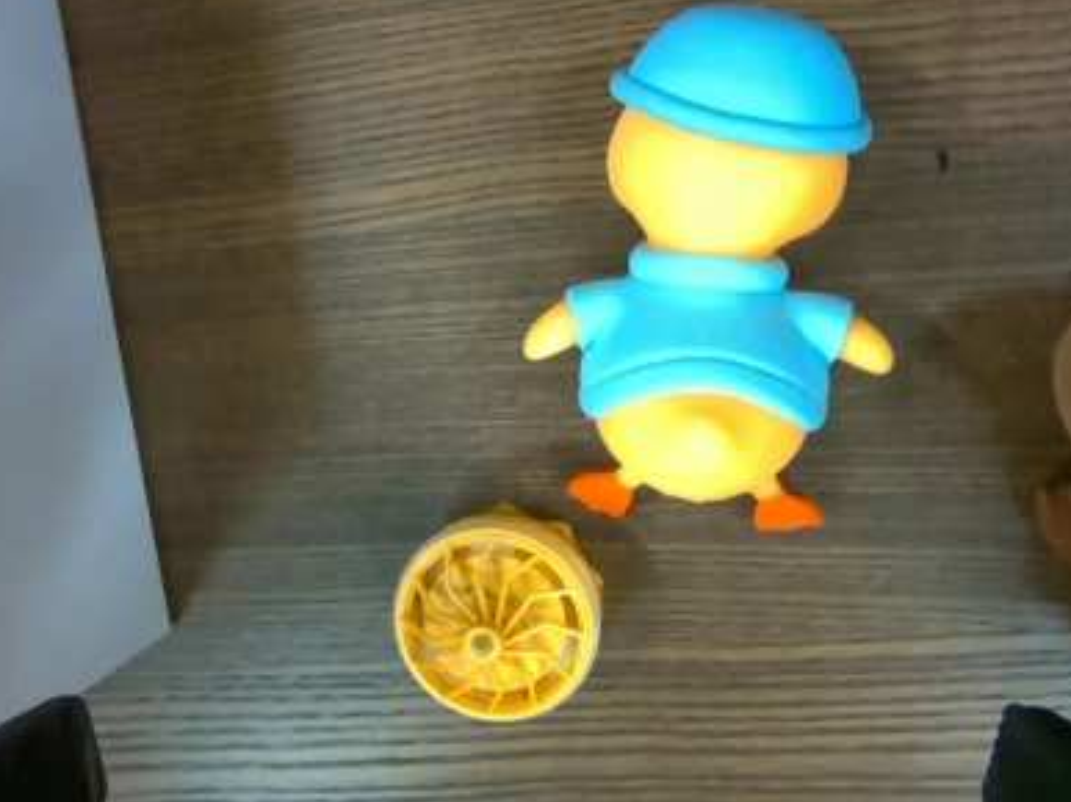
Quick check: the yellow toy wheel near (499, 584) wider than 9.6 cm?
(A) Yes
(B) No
(B)
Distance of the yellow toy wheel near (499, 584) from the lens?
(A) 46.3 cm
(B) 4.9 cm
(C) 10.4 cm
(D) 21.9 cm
(D)
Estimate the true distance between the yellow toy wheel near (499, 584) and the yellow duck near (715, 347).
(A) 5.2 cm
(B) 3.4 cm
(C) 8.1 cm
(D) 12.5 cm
(C)
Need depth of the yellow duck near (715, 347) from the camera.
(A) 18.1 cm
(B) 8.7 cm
(A)
